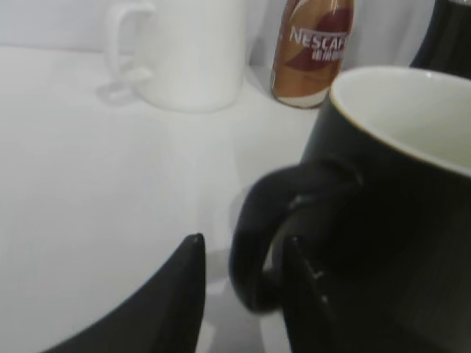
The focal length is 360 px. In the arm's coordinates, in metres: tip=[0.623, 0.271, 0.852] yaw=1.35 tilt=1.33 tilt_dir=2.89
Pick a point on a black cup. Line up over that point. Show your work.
Black cup: at (375, 200)
Going straight down, the gripper lands at: (243, 271)
Offset right in the picture ~ 0.030 m
Offset up in the picture ~ -0.002 m
Picture right, in the arm's axes = (cos(yaw), sin(yaw)) = (cos(1.35), sin(1.35)) = (0.219, 0.976)
Picture up, in the arm's axes = (-sin(yaw), cos(yaw)) = (-0.976, 0.219)
Move = offset right * picture right + offset up * picture up = 0.030 * (0.219, 0.976) + (-0.002) * (-0.976, 0.219) = (0.009, 0.029) m
Target = tip + move = (0.623, 0.271) + (0.009, 0.029) = (0.632, 0.300) m
Length of the move = sqrt(0.009**2 + 0.029**2) = 0.030 m
Already lined up (within 0.02 m)? 0.030 >= 0.02, so no
